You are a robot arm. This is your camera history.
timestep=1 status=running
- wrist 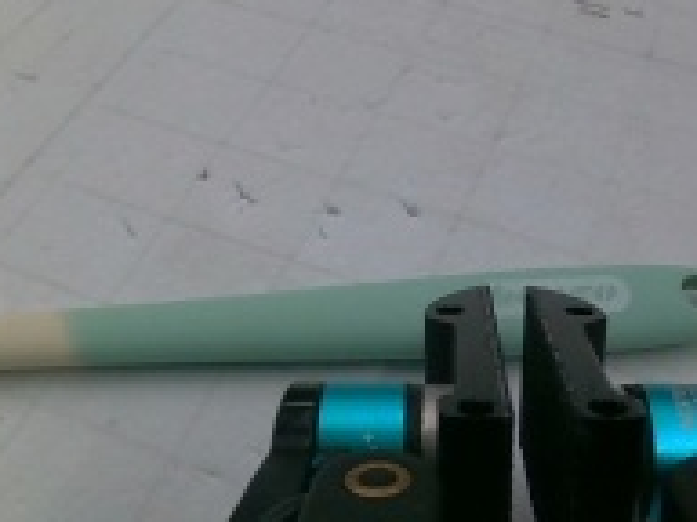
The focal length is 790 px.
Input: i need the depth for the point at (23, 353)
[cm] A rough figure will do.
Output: 12
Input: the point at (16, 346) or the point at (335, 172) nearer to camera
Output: point at (16, 346)
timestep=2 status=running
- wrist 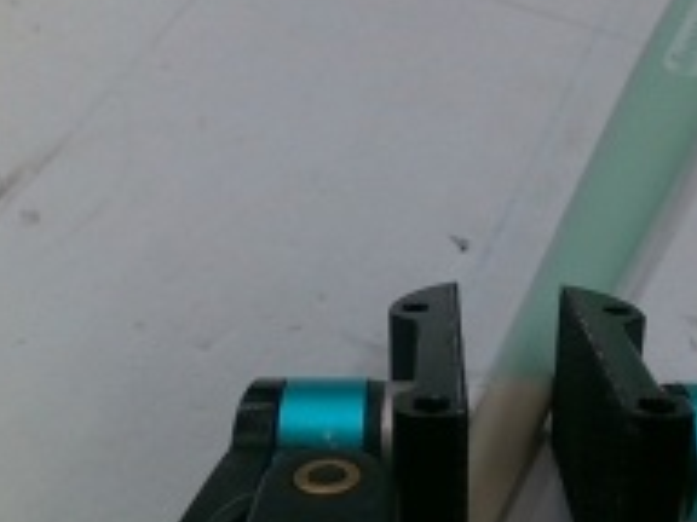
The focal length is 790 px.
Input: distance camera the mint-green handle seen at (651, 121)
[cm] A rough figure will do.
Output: 13
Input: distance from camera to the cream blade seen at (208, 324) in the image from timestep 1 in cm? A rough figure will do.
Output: 12
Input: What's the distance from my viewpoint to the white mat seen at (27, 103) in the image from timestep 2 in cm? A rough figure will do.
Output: 15
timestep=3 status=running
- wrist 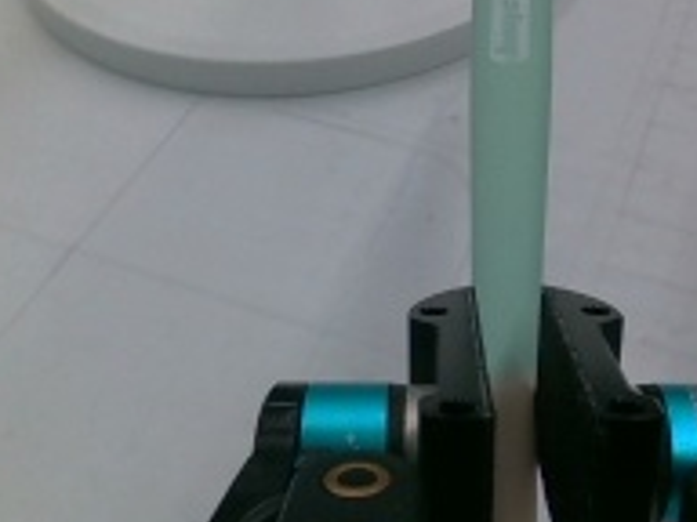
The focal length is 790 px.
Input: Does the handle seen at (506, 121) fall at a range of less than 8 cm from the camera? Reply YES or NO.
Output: NO.
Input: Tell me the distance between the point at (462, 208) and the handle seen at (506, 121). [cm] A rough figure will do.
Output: 10
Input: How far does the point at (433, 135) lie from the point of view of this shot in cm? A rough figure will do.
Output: 23
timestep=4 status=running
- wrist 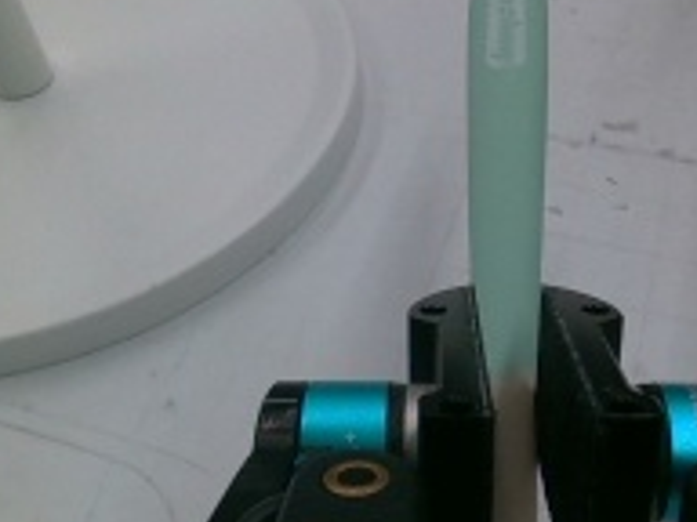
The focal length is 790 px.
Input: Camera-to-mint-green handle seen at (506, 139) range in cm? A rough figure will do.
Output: 11
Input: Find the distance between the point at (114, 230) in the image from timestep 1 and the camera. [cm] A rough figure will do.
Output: 14
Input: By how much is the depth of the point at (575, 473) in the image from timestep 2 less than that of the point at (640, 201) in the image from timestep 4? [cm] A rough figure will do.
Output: 13
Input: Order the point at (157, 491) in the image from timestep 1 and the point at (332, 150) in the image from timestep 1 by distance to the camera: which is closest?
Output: point at (157, 491) in the image from timestep 1
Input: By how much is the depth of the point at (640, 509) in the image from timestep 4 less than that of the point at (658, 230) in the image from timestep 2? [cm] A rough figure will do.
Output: 5
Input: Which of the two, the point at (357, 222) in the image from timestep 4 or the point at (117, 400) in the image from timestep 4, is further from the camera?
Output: point at (357, 222) in the image from timestep 4
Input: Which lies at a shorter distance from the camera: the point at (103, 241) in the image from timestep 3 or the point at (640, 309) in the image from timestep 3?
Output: point at (640, 309) in the image from timestep 3
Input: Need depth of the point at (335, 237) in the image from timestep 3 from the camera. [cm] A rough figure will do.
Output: 21
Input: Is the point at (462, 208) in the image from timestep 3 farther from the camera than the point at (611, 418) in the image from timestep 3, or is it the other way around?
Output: point at (462, 208) in the image from timestep 3
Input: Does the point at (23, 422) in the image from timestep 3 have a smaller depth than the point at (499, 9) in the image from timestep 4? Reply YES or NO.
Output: NO.
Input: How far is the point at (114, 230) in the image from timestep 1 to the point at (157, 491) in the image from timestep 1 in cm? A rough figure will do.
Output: 5
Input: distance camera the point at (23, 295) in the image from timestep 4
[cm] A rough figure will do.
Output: 20
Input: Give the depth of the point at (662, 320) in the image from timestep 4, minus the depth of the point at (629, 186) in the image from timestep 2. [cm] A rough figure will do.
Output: 6
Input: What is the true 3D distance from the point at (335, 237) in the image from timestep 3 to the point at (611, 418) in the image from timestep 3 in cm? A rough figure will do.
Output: 14
